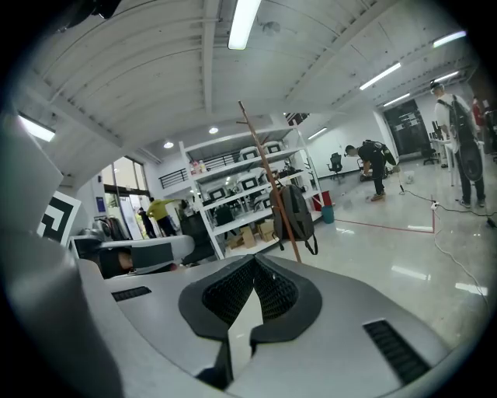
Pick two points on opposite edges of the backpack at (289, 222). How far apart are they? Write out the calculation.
Actual span ~ 28.6 cm
Edges: (274, 225), (312, 218)
Span in pixels = sqrt((312 - 274)**2 + (225 - 218)**2) = 39 px
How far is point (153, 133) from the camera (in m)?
1.677
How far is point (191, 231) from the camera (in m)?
1.771
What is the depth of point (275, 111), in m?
2.367
